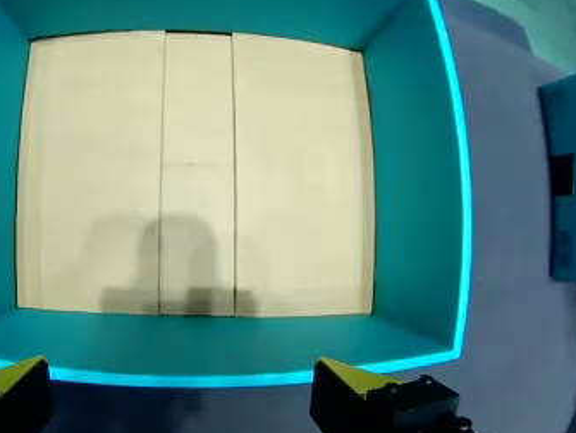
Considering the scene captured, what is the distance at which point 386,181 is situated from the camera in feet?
1.150

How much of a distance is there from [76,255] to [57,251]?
0.020 meters

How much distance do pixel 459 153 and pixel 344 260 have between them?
6.40 inches

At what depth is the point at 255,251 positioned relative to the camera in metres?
0.335

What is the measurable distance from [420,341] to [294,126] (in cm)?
22.4

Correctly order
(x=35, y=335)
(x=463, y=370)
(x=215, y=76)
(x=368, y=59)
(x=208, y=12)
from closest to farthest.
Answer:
(x=35, y=335)
(x=208, y=12)
(x=215, y=76)
(x=368, y=59)
(x=463, y=370)

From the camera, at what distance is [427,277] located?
282 millimetres

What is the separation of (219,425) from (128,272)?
0.606 ft

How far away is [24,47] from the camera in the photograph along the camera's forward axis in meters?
0.265

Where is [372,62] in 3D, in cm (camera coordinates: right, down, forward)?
(9.6, -16.1, 35.8)

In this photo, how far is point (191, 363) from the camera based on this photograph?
0.203 metres

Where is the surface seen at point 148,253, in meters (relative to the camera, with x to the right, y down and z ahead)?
(-0.124, 0.033, 0.309)

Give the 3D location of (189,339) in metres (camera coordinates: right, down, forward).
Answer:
(-0.070, 0.091, 0.252)

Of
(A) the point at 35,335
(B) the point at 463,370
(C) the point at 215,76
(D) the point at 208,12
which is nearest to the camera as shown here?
(A) the point at 35,335

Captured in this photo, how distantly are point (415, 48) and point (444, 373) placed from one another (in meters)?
0.368

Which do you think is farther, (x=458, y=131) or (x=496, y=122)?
(x=496, y=122)

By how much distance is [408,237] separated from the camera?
1.023ft

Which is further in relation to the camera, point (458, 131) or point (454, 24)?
point (454, 24)

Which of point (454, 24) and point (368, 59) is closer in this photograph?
point (368, 59)

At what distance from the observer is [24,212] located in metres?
0.276

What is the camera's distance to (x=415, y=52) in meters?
0.281

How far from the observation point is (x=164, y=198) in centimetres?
31.4

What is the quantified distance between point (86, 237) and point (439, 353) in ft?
1.015
